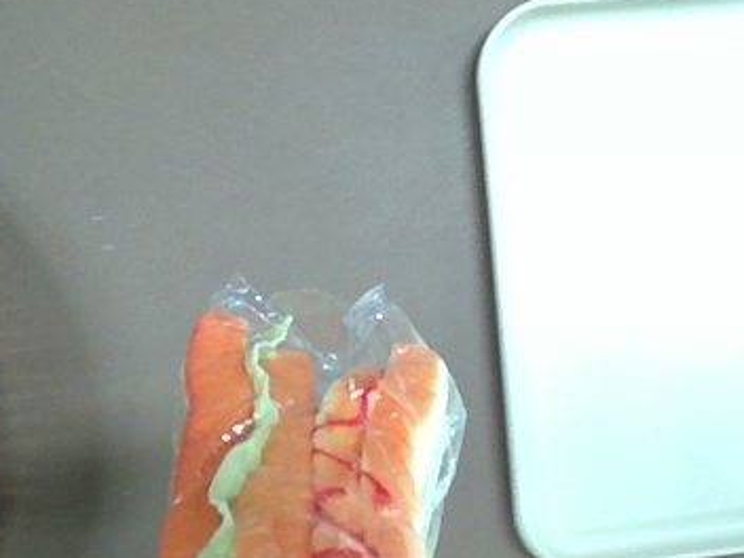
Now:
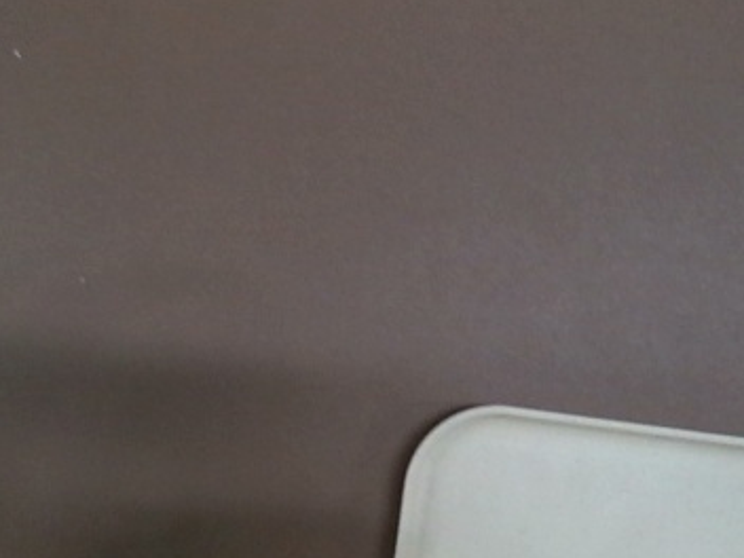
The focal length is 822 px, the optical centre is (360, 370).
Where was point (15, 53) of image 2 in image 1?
out of view
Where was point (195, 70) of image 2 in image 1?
out of view
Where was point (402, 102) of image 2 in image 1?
out of view
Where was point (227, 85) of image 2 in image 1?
out of view
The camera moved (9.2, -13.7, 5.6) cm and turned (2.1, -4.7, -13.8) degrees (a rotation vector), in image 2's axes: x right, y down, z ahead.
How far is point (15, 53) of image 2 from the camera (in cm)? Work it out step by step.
Match in image 1: out of view, so can't triangulate
Depth by eye ~ 31.2 cm
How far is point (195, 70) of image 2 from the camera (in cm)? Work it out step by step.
Match in image 1: out of view, so can't triangulate
Depth by eye ~ 31.0 cm
